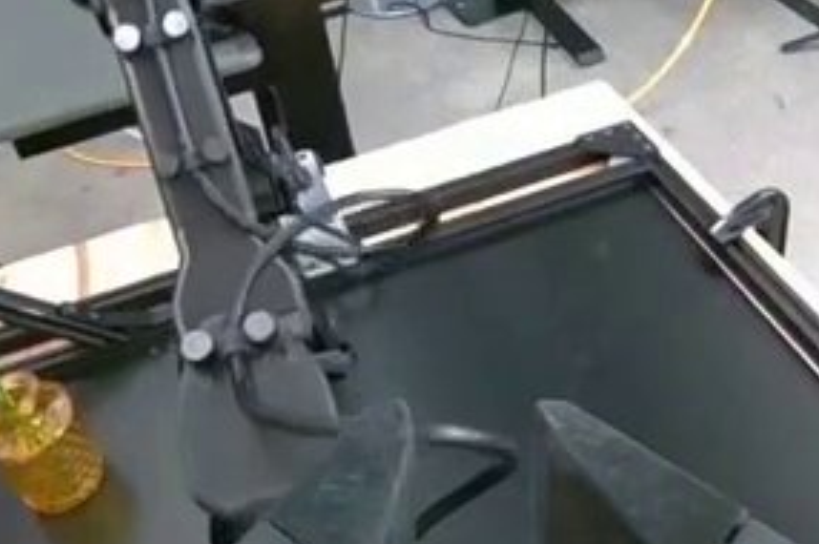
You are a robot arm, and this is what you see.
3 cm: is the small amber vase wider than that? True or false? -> True
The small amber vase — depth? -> 65.5 cm
